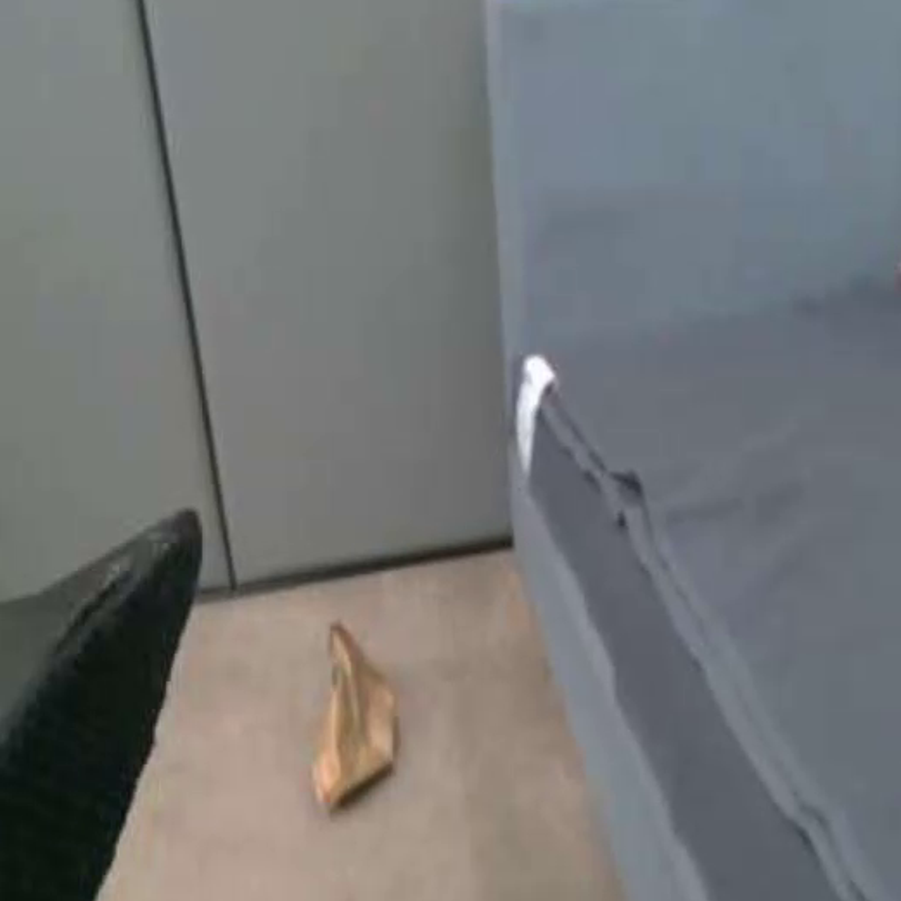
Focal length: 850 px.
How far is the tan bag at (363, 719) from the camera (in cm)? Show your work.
Real size ≈ 8.3 cm
Edge pixels: (322, 715), (398, 724)
Size in pixels = √((398 - 322)² + (724 - 715)²) = 77 px
Depth = focal length × real size / size in pixels = 850 × 8.3 / 77 = 91.6 cm
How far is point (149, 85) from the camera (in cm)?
95.7
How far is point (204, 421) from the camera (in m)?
1.097
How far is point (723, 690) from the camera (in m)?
0.421
